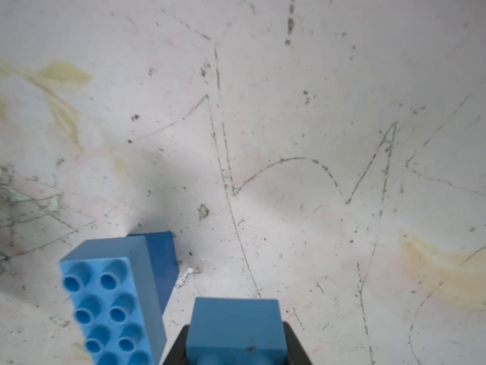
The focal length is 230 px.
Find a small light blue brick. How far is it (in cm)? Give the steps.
Location: (235, 340)
Edges: (187, 356), (285, 359)
Size in the image = sqrt((285 - 187)^2 + (359 - 356)^2) = 98 px
Real size ≈ 3.1 cm
Distance from the camera = focal length * real size / size in the image = 230 * 3.1 / 98 = 7.3 cm
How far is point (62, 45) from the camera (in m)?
0.127
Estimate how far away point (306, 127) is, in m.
0.136
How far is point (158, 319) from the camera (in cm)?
12.5
